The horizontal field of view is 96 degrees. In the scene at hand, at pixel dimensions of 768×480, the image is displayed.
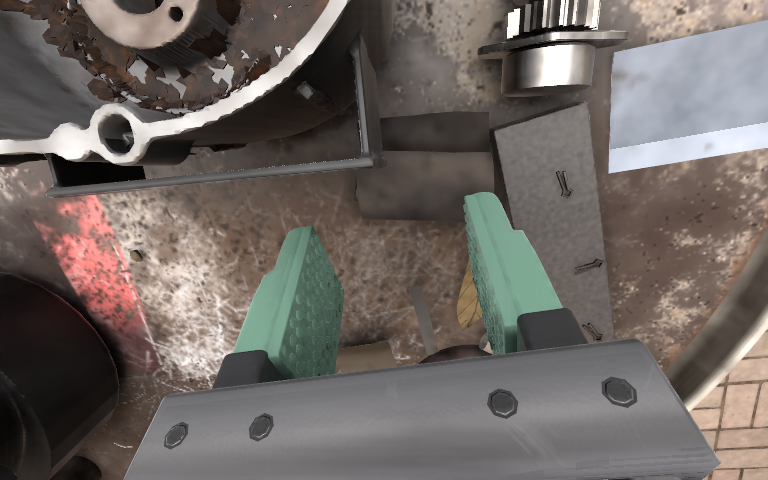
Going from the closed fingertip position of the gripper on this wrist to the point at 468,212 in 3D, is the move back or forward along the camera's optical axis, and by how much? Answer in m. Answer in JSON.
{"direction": "back", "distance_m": 0.021}

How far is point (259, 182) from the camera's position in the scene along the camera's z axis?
0.565ft

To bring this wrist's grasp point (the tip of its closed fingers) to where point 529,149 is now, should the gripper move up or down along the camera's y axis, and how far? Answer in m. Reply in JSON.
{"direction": "up", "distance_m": 0.041}

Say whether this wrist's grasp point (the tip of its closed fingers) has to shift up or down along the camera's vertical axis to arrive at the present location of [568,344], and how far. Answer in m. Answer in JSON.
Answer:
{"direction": "down", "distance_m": 0.017}

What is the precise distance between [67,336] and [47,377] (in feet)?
0.073

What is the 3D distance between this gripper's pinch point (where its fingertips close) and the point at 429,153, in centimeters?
4.9

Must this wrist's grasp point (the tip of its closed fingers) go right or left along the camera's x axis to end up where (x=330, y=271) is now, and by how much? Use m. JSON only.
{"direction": "left", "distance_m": 0.026}

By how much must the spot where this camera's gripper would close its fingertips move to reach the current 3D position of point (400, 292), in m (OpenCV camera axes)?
(0.004, 0.025, 0.056)

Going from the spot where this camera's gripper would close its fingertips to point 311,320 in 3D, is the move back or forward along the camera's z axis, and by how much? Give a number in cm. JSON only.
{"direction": "back", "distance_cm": 2.5}

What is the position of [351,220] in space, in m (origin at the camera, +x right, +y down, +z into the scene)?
(-0.016, -0.010, 0.175)

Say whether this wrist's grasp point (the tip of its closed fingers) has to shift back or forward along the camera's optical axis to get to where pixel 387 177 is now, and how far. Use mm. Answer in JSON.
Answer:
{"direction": "forward", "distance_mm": 20}

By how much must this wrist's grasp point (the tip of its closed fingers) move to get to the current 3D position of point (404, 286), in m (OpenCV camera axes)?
(0.006, 0.021, 0.054)

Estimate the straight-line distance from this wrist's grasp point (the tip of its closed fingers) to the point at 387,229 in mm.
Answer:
45

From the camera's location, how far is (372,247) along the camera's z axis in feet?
0.588

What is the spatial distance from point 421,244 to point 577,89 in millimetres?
92

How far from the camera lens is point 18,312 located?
0.590 ft

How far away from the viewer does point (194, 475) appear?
2.36 inches

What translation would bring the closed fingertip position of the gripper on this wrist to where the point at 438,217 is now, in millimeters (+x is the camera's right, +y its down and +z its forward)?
(20, -14, 27)

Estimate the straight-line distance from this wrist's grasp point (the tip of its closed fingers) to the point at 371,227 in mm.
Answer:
47

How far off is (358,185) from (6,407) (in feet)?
0.651
